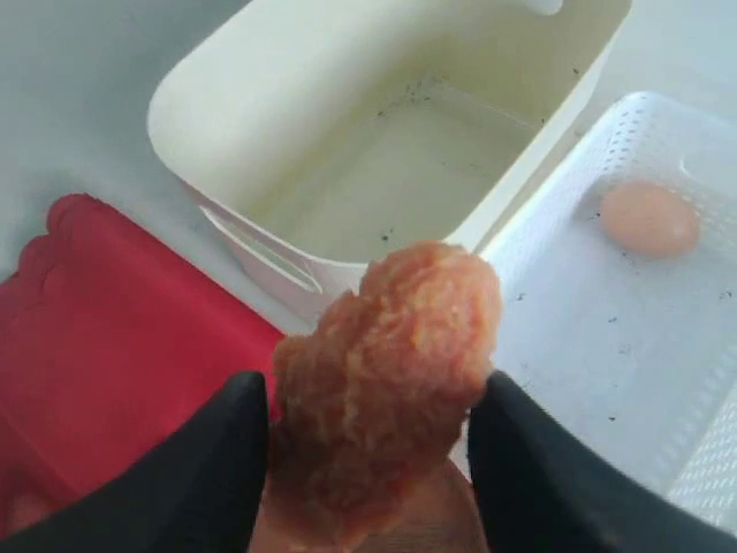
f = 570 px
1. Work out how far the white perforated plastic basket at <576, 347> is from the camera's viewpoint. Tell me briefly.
Roughly 34.4 centimetres.
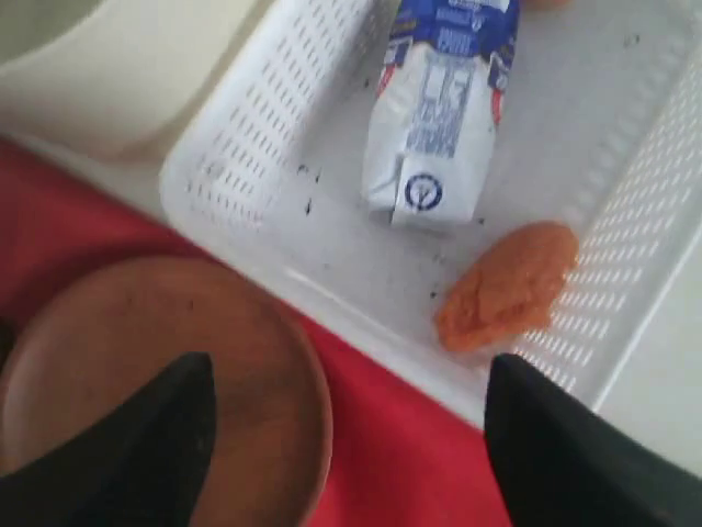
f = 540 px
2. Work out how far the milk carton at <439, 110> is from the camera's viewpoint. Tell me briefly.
Roughly 20.0 centimetres.
